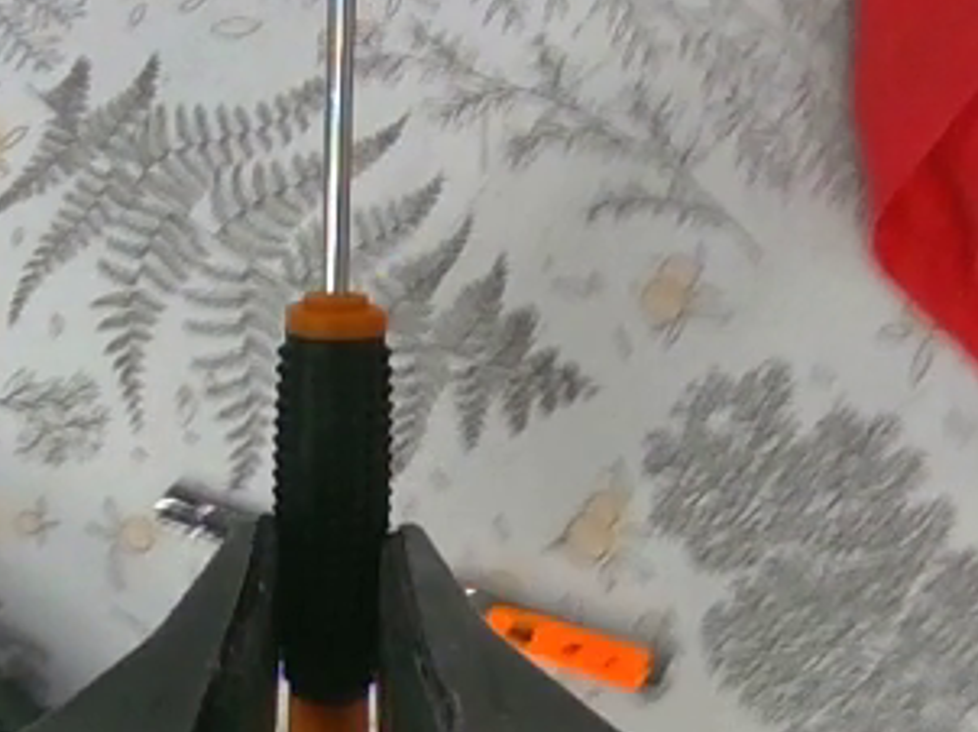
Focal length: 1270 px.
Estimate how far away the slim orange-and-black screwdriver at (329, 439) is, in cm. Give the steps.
Real span: about 1.2 cm
Edges: (276, 439), (386, 441)
Span in the image = sqrt((386 - 276)^2 + (441 - 439)^2) = 110 px
Depth = focal length * real span / span in the image = 1270 * 1.2 / 110 = 13.9 cm
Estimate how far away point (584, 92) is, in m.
0.315
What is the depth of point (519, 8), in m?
0.319
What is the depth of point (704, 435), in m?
0.299
